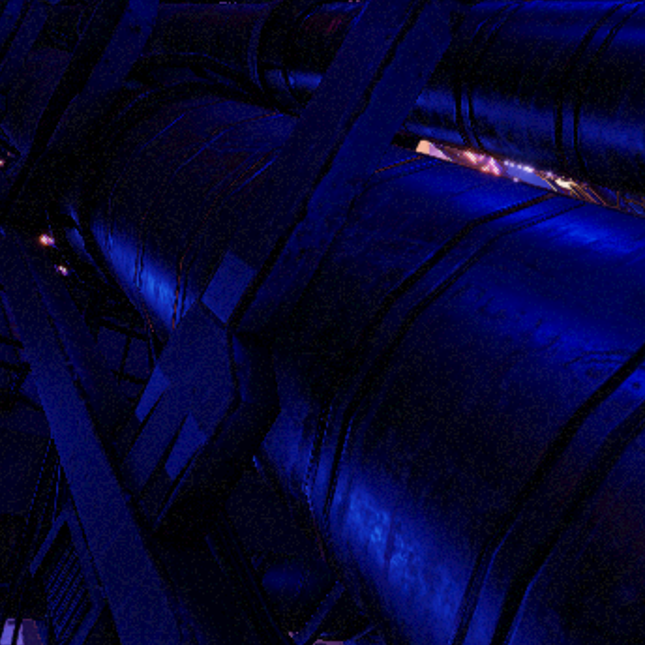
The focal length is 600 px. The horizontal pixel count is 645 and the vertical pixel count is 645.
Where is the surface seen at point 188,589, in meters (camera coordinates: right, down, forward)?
(-0.30, 0.58, 1.36)

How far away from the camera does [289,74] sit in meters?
3.69

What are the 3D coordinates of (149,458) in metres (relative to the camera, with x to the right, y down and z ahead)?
(-0.46, 0.35, 1.56)

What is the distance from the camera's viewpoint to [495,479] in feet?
4.07

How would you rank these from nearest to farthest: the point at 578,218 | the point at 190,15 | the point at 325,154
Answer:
1. the point at 325,154
2. the point at 578,218
3. the point at 190,15

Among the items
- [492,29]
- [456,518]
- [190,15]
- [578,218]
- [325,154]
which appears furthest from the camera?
[190,15]

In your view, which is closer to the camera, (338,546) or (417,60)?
(417,60)

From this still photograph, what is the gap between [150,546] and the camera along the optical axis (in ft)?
4.65

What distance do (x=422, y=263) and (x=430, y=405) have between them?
38cm

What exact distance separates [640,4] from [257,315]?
1.86 m

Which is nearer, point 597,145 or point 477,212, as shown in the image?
point 477,212

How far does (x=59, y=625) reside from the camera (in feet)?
5.27

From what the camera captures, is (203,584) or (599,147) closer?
(203,584)

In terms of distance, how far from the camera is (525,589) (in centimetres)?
116

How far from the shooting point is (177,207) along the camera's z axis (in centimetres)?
240

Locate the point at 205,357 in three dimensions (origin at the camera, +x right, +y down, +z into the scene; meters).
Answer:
(-0.31, 0.08, 1.53)

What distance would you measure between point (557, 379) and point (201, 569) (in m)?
0.89

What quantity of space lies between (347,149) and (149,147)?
5.78 feet

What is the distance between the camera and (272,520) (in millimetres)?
6062

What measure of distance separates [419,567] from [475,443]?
0.30m

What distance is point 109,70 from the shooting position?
3.01m

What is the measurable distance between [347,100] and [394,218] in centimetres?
42

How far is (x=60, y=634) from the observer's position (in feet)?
5.20
